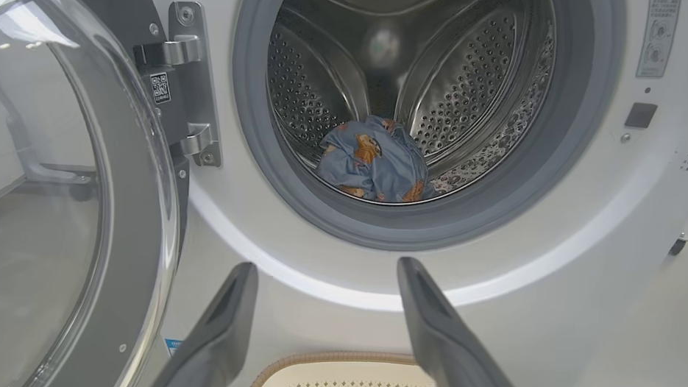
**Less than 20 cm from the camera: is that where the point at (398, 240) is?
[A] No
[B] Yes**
A

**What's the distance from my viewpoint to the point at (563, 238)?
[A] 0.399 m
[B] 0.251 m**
A

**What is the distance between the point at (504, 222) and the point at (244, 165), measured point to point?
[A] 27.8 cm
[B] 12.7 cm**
A

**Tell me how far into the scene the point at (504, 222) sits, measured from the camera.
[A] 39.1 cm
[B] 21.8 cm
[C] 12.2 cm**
A

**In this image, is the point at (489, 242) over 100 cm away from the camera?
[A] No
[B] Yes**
A

